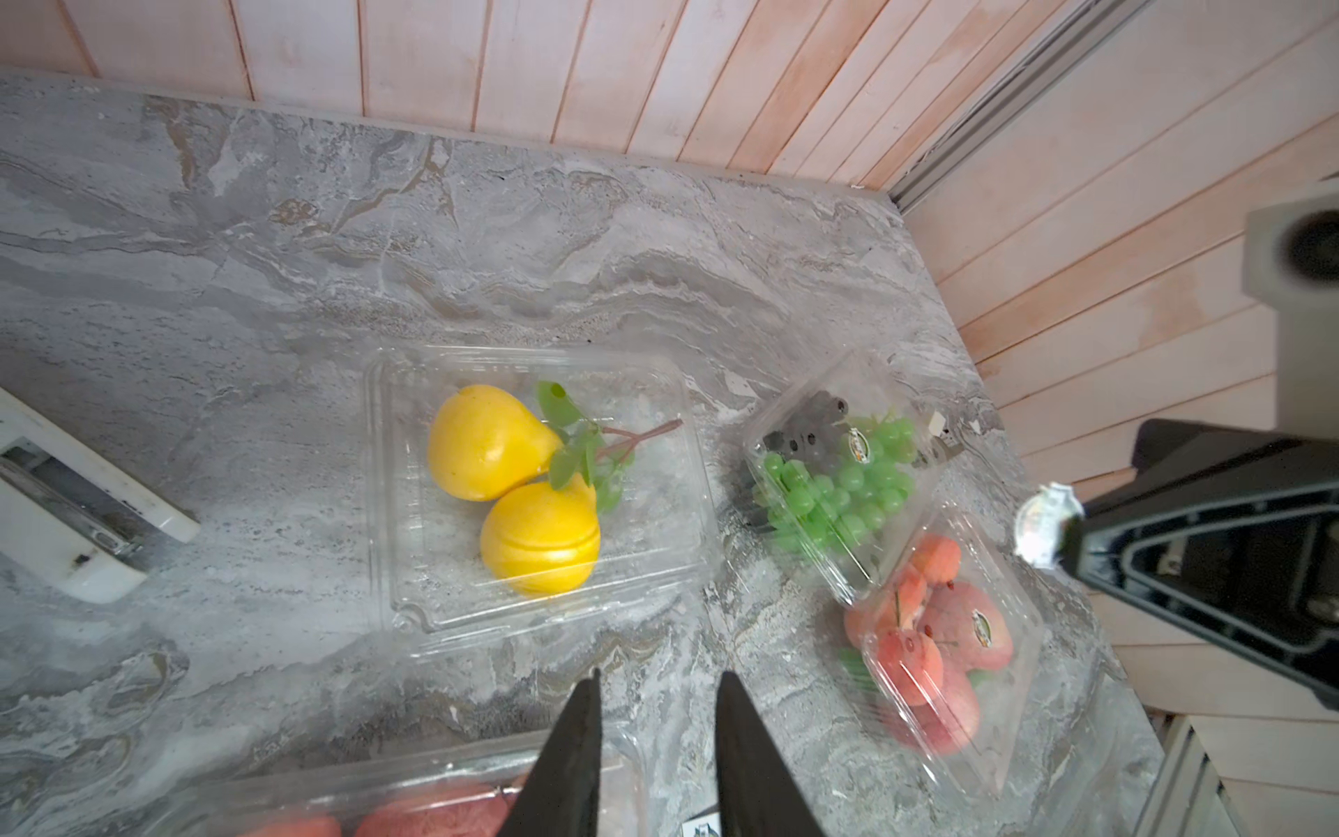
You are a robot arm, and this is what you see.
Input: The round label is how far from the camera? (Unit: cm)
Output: 32.6
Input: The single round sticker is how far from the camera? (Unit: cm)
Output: 14.4
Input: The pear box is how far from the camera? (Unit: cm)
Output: 23.5
